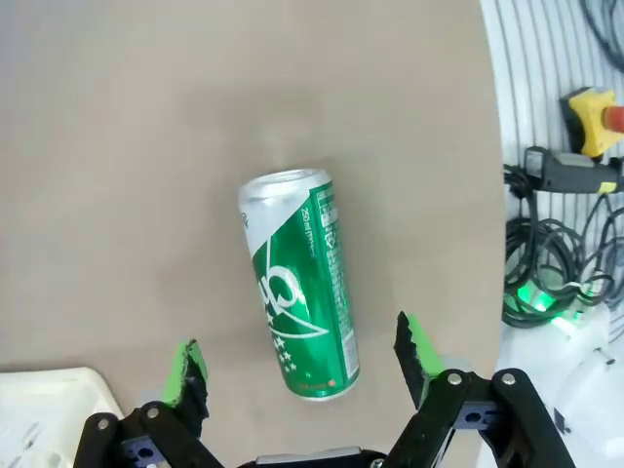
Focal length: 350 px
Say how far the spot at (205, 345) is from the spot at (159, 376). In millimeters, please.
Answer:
50 mm.
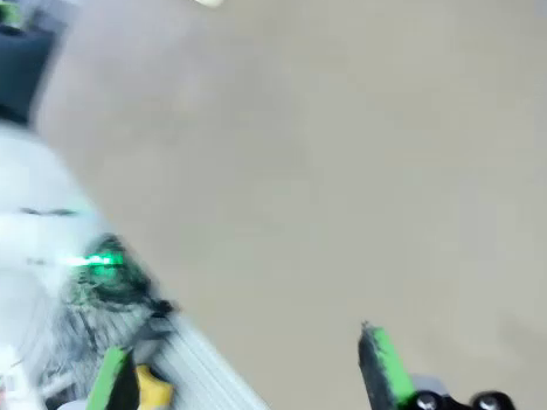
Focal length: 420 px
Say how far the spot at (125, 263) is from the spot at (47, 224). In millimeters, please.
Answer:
175 mm.
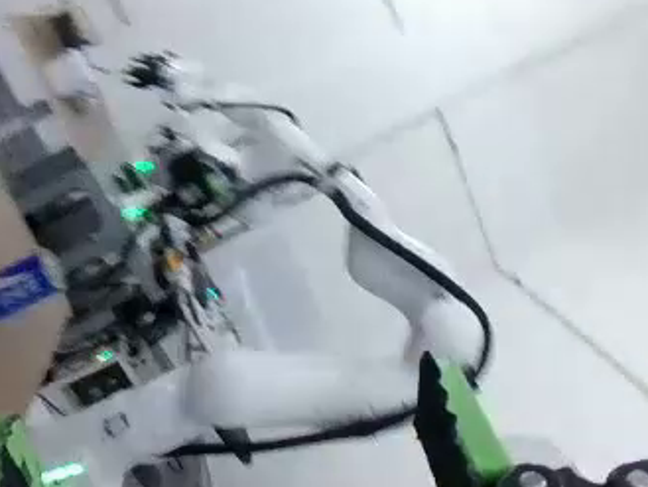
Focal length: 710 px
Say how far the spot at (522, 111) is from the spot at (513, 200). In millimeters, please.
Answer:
636 mm.
